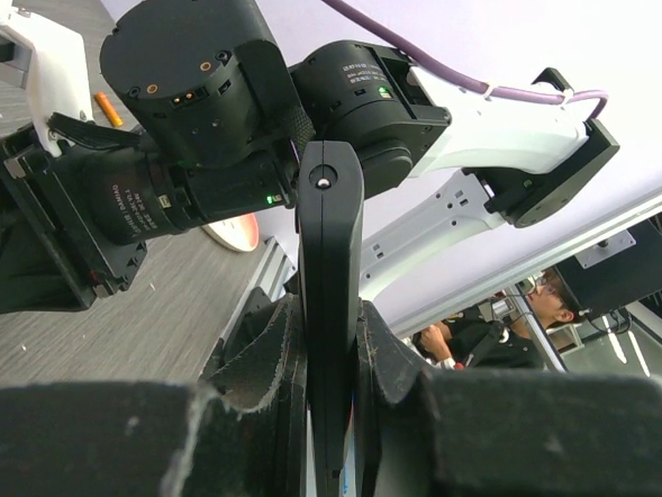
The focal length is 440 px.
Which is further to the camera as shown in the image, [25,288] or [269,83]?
[25,288]

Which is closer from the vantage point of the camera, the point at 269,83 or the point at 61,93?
the point at 269,83

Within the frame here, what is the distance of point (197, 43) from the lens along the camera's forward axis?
0.171 metres

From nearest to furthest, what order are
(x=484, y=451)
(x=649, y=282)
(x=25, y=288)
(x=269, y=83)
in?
(x=484, y=451) → (x=269, y=83) → (x=25, y=288) → (x=649, y=282)

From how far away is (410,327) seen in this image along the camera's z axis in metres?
0.873

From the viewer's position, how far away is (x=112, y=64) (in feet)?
0.560

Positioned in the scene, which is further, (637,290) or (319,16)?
(637,290)

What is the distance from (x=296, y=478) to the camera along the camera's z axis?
7.3cm

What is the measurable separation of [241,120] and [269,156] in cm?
3.5

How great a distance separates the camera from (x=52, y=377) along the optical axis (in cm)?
29.9

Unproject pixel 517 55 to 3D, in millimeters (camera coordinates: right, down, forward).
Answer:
(312, -322, 726)

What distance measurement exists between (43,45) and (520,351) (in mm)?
1503

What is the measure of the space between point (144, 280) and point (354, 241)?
39.9cm

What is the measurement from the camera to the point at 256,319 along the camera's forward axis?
55.8cm

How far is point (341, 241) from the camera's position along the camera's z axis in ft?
0.288

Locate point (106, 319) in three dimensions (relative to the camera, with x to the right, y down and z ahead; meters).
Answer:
(-0.187, 0.059, 0.368)

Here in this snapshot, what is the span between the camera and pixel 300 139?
0.218 metres

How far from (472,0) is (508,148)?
50.7 cm

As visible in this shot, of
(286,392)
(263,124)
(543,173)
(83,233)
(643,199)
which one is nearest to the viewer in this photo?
(286,392)

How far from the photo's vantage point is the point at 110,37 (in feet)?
0.576

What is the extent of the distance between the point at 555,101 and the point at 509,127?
0.270 ft

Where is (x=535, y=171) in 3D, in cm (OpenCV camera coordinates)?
(17.6, -6.6, 37.3)

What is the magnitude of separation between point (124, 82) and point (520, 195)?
1.142 feet
